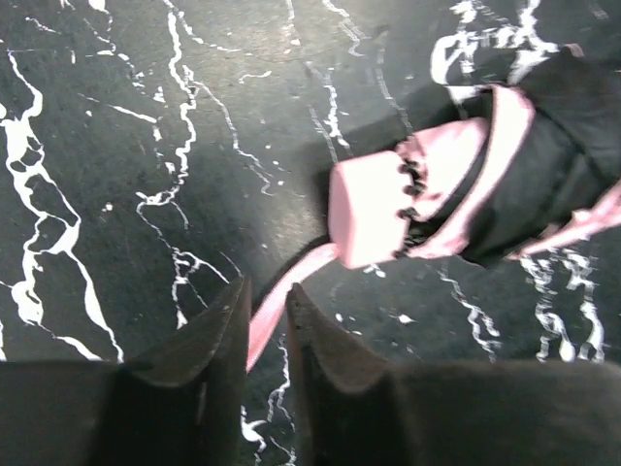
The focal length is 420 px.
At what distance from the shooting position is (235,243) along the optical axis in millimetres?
190

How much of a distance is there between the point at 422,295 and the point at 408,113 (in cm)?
8.9

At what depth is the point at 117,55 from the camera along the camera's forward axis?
0.532ft

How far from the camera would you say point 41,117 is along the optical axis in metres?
0.161

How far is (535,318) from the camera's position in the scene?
0.233 meters

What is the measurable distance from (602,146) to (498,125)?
0.117 ft

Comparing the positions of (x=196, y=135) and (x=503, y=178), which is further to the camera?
(x=196, y=135)

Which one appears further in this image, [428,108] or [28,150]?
[428,108]

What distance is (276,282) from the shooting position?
0.197m

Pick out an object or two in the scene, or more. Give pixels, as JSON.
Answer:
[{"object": "pink strap", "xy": [301, 275]}]

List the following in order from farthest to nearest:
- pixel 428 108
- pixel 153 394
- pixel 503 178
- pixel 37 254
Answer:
pixel 428 108
pixel 37 254
pixel 503 178
pixel 153 394

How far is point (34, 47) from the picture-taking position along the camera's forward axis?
15.5 centimetres

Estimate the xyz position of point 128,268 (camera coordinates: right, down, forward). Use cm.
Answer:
(-8.2, 1.6, 18.2)

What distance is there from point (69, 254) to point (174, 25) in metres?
0.107

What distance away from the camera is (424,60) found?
0.190m

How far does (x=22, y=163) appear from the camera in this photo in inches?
6.42

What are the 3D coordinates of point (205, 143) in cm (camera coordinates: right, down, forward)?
(-4.5, -3.9, 17.7)

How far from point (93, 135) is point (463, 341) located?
0.205m
